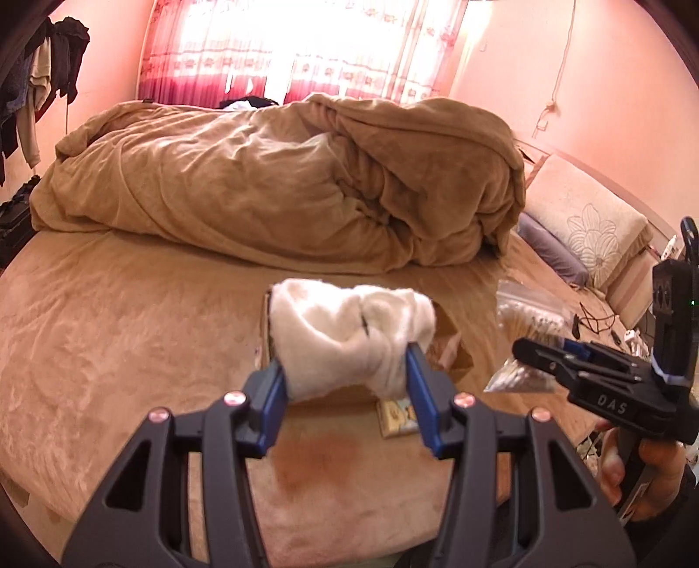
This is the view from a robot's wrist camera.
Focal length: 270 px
(1) Camera distance of the spot @ (395,417)? Answer in millimetres.
Solution: 274
(2) Answer this for the image: the spot @ (350,332) closer to the camera than the heaped tan duvet @ (284,183)?
Solution: Yes
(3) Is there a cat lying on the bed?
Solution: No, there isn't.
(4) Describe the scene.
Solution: A bed with a tan cover fills most of the view, with a big heap of tan bedding towards the back and pillows on the right. A soft white cloth item is between the blue tips of a black gripper, in front of an open box, and a hand holds another black device marked DAS beside a clear bag. Behind the bed, light comes through pink and red curtains, and clothes hang at the left.
(5) Let me check the distance from the heaped tan duvet @ (284,183) to the spot @ (350,332). Answer in millimetres.
Solution: 351
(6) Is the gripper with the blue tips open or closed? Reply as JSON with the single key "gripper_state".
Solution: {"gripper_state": "open"}
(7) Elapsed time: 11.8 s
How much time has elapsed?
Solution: 11.8 s
(8) Does the camera see the spot at pixel (141,222) at a greater distance than the spot at pixel (545,325)?
Solution: Yes
